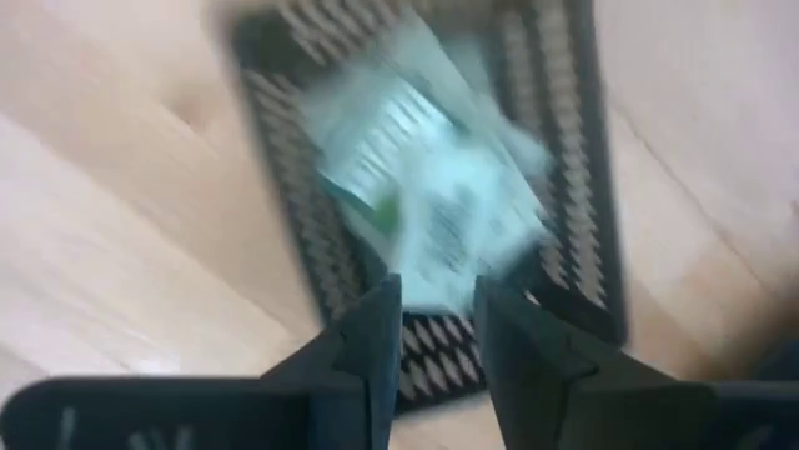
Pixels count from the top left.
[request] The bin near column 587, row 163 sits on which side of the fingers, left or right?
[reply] Right.
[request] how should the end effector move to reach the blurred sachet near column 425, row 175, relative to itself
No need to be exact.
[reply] Left 1 millimetre, up 20 millimetres and forward 48 millimetres.
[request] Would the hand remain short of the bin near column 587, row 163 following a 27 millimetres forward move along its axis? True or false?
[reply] True.
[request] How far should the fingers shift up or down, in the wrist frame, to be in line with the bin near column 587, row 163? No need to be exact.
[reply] Up 25 millimetres.
